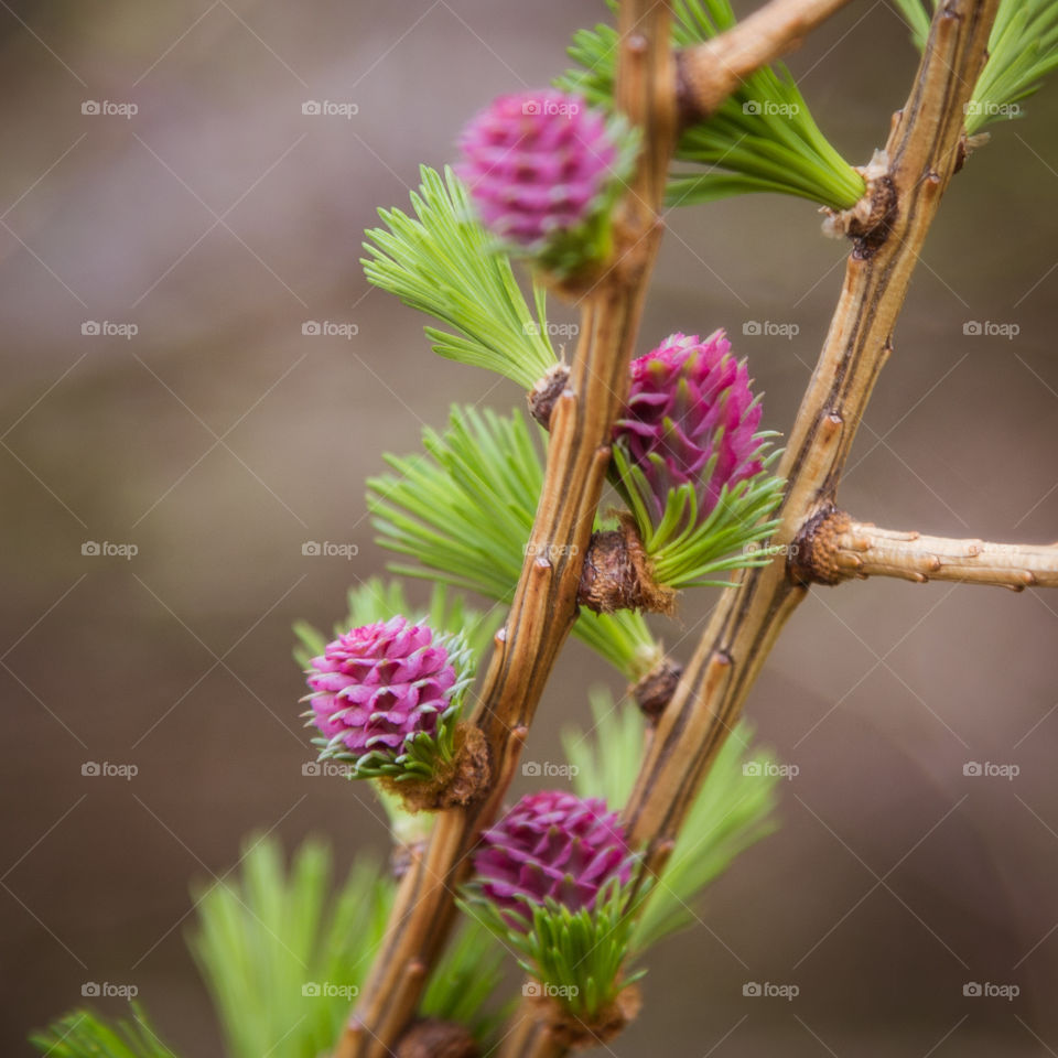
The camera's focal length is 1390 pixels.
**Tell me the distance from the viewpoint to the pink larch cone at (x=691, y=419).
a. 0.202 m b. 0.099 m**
b. 0.099 m

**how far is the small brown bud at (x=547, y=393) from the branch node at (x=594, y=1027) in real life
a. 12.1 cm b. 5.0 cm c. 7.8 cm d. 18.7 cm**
b. 5.0 cm

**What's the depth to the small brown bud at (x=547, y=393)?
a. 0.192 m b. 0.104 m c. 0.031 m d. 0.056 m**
b. 0.104 m

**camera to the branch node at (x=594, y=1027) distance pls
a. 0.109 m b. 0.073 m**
a. 0.109 m

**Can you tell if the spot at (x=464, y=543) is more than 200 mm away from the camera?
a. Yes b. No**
b. No

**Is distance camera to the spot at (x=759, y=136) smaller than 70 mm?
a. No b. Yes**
a. No

